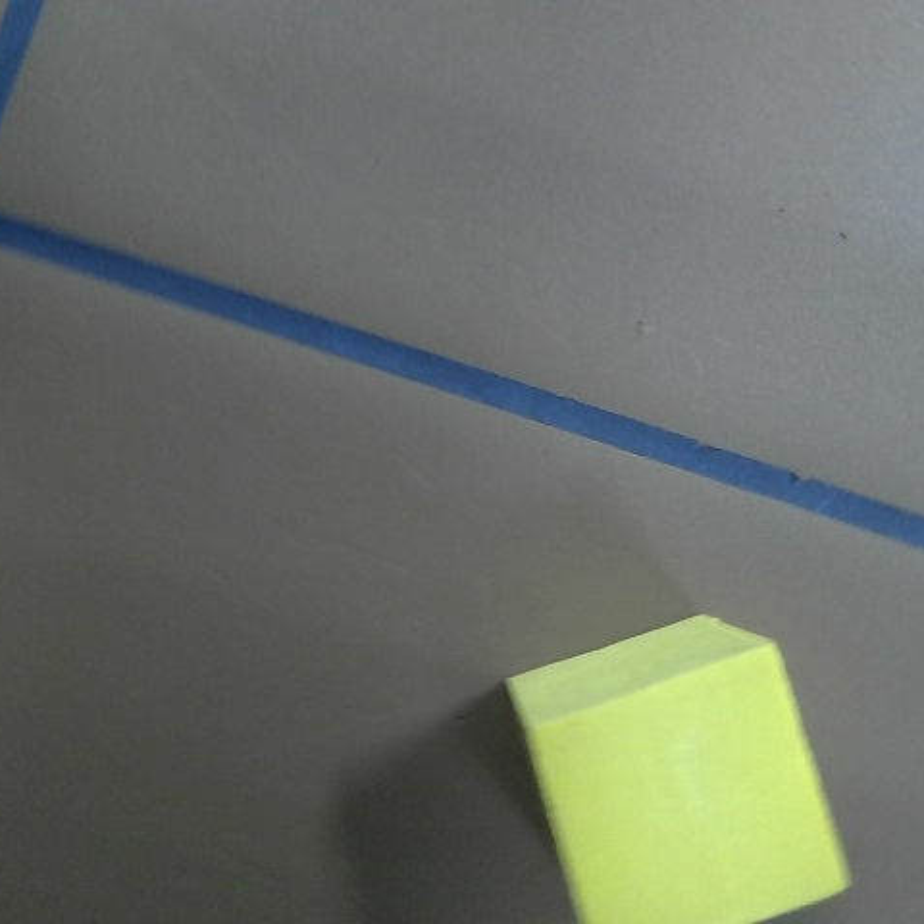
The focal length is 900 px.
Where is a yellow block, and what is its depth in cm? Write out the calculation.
Pixel: (668, 740)
Endpoints: (551, 824), (806, 744)
Apparent span = sqrt((806 - 551)**2 + (824 - 744)**2) = 267 px
Physical span ~ 6.3 cm
Depth = focal length * physical span / apparent span = 900 * 6.3 / 267 = 21.2 cm
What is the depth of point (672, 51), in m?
0.28
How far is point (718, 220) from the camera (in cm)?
27.8
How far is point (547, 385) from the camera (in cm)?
27.2
